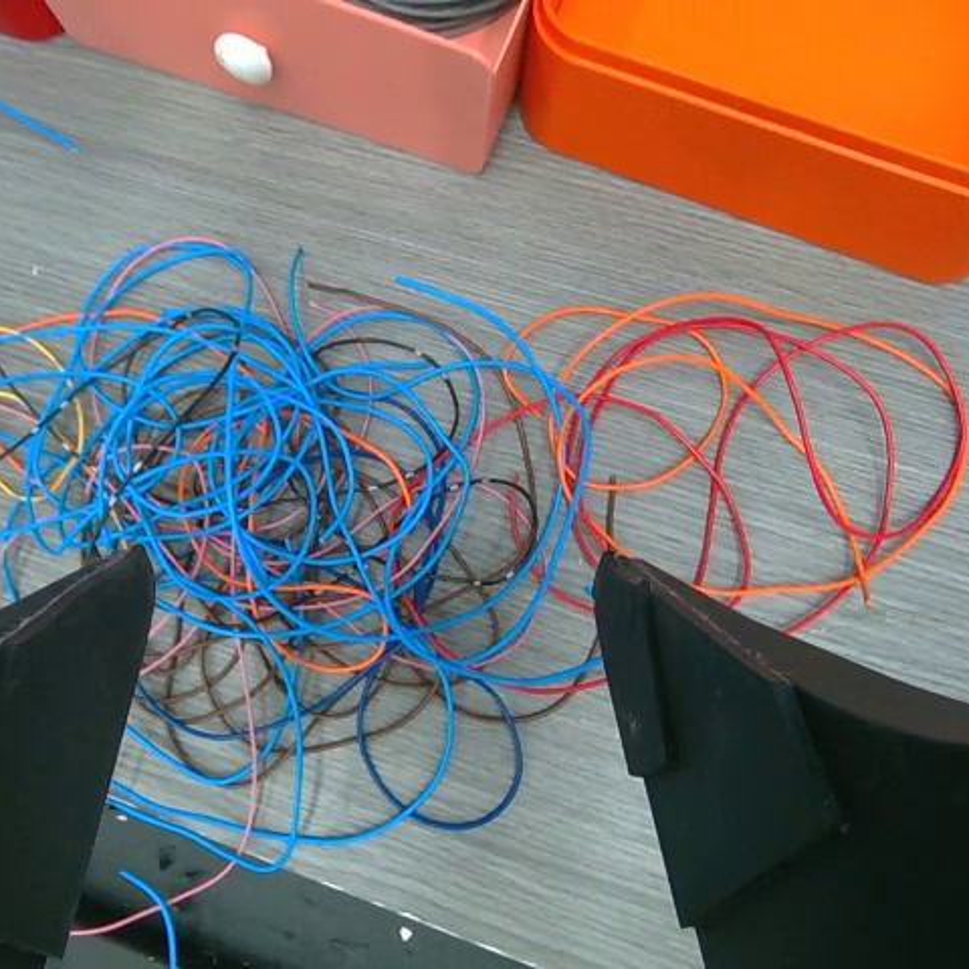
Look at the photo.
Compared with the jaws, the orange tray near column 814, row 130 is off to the right.
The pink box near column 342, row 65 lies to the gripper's left.
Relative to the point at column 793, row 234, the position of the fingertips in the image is lower.
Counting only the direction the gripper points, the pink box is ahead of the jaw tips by 0.202 m.
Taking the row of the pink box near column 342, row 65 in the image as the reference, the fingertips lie below it.
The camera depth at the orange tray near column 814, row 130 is 0.239 m.
